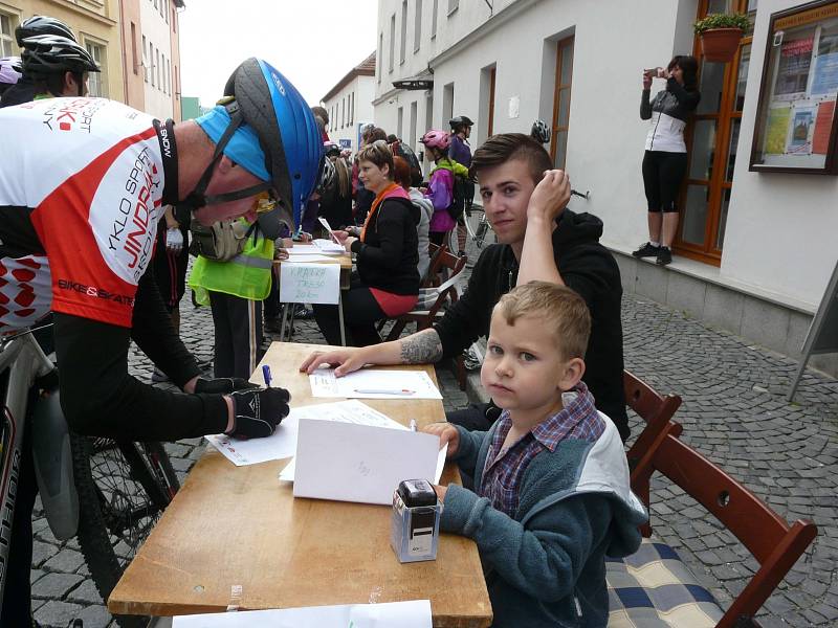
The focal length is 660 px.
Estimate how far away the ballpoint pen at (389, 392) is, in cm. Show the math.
Edges: (354, 392), (416, 393)
Actual size across the view: about 20.1 cm
Size in pixels = sqrt((416 - 354)^2 + (393 - 392)^2) = 62 px
Distance from the camera = focal length * actual size / size in pixels = 660 * 20.1 / 62 = 214.0 cm
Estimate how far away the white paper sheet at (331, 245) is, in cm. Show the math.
Edges: (313, 244), (345, 249)
Actual size across the view: about 29.2 cm
Size in pixels = sqrt((345 - 313)^2 + (249 - 244)^2) = 32 px
Distance from the camera = focal length * actual size / size in pixels = 660 * 29.2 / 32 = 602.2 cm
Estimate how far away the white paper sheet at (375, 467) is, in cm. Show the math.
Edges: (295, 457), (435, 470)
Actual size across the view: about 29.9 cm
Size in pixels = sqrt((435 - 295)^2 + (470 - 457)^2) = 141 px
Distance from the camera = focal length * actual size / size in pixels = 660 * 29.9 / 141 = 140.0 cm
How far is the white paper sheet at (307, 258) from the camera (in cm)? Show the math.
Edges: (286, 258), (336, 258)
Actual size across the view: about 38.3 cm
Size in pixels = 336 - 286 = 50 px
Distance from the camera = focal length * actual size / size in pixels = 660 * 38.3 / 50 = 505.6 cm
